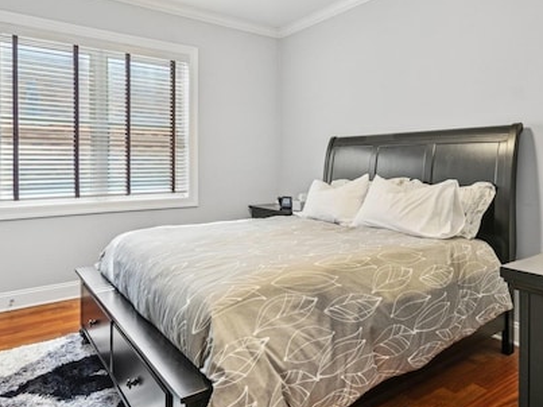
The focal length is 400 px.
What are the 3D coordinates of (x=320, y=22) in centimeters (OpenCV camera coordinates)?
(51, -193, 409)

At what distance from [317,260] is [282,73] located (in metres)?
3.34

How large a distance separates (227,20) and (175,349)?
3607 mm

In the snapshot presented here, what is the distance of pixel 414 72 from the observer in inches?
130

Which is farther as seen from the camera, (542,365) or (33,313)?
(33,313)

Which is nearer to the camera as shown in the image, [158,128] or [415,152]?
[415,152]

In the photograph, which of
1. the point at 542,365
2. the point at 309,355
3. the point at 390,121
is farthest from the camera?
the point at 390,121

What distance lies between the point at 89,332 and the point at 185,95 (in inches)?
98.3

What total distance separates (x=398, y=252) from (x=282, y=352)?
0.92 meters

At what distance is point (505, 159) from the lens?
2.68 meters

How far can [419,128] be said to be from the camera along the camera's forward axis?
3307mm

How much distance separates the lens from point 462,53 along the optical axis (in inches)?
118

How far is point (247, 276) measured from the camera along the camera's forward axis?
1.64m

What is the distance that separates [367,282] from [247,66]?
330 cm

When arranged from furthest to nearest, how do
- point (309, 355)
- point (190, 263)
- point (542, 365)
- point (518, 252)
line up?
point (518, 252)
point (190, 263)
point (309, 355)
point (542, 365)

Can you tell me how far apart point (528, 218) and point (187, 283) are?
2.32 metres

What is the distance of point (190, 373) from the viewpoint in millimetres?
1447

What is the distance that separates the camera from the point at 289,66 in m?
4.57

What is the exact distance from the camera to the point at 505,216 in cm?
267

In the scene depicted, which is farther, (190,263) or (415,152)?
(415,152)

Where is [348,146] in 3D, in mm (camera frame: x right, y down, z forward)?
(724, -555, 3783)

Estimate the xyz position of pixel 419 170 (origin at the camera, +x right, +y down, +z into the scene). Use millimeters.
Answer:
(1155, -269, 3169)

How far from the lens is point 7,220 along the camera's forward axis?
3087 mm
